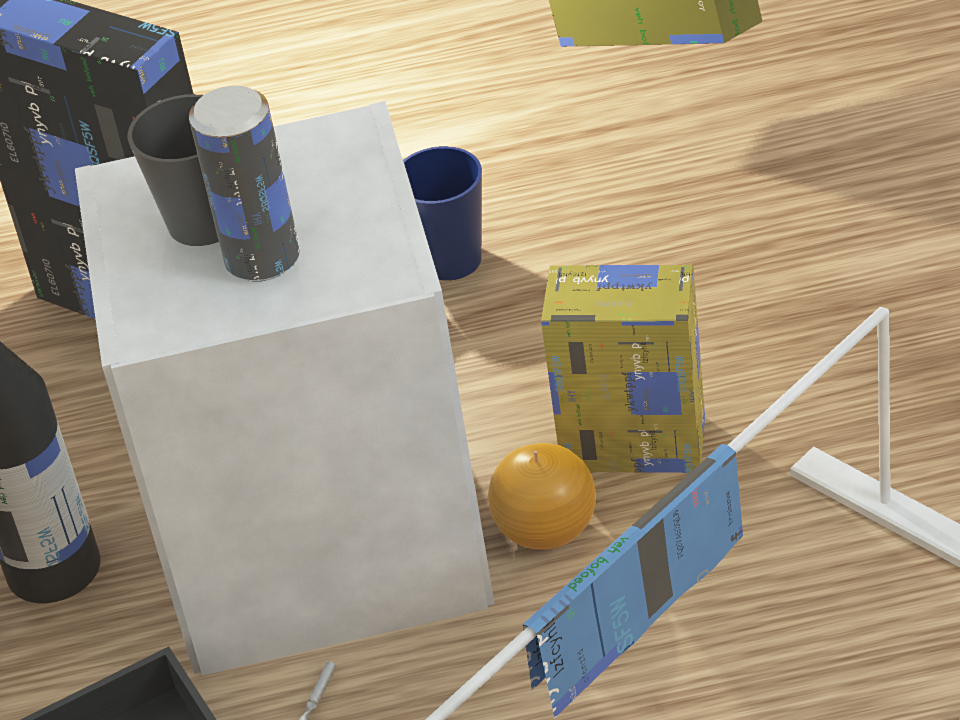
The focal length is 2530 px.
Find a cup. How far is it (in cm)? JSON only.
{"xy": [449, 207], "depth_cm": 213.1}
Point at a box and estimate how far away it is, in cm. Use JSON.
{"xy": [625, 366], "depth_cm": 192.5}
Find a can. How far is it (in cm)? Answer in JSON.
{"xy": [245, 182], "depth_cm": 166.9}
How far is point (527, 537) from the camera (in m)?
1.918
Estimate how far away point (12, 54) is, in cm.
202.4
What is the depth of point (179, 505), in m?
1.781
